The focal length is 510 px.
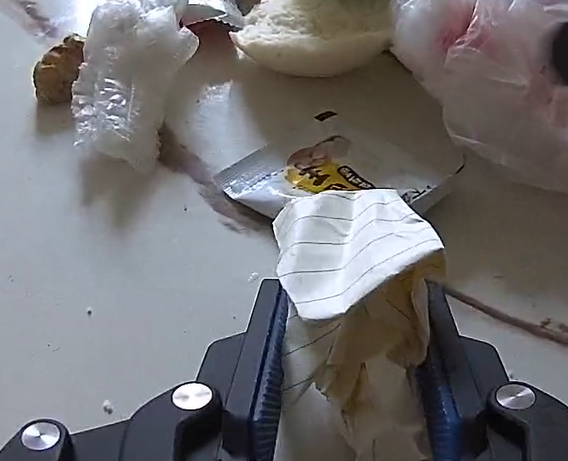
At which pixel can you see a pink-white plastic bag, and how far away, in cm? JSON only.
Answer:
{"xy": [513, 52], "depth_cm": 17.1}

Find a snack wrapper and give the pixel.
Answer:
(338, 169)

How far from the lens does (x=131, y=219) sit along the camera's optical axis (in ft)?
0.673

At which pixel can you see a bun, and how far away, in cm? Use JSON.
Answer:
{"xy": [313, 36], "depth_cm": 23.5}

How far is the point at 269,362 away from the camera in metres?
0.099

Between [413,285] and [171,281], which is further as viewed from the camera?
[171,281]

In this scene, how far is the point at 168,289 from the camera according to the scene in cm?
18.8

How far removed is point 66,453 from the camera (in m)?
0.074

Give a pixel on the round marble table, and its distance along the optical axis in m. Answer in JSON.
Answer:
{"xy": [13, 294], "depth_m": 0.179}

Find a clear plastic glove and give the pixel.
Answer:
[130, 69]

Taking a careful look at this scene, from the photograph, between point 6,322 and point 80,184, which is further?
point 80,184

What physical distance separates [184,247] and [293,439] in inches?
3.29

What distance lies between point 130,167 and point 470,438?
0.183 meters

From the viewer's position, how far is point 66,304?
0.180 meters

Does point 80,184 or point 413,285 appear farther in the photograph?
point 80,184

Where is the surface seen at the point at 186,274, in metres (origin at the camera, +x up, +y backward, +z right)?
(-0.016, -0.192, -0.036)

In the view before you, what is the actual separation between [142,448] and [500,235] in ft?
0.604

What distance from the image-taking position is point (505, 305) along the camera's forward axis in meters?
0.193

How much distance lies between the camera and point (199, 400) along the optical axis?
84 mm

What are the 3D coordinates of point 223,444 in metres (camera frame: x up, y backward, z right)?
(-0.035, -0.081, -0.010)

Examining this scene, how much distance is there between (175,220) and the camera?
0.678 ft
